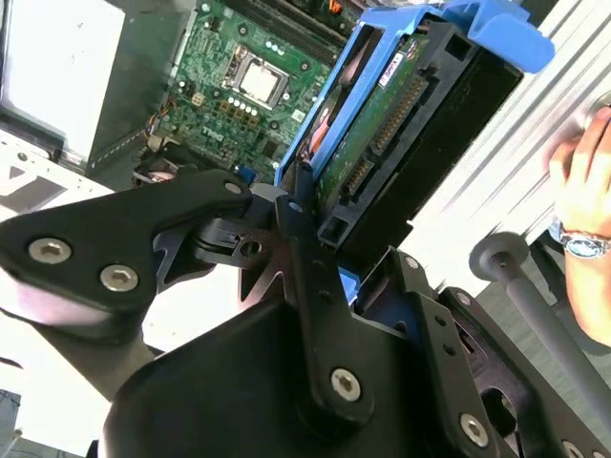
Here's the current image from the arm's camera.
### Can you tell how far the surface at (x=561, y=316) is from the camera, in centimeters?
69.7 cm

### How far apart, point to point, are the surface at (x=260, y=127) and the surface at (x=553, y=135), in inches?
13.9 in

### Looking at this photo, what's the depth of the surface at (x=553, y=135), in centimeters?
45.3 cm

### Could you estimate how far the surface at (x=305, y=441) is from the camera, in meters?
0.060 m

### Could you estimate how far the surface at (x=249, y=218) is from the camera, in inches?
4.6 in

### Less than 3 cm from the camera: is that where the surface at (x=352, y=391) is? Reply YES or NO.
NO

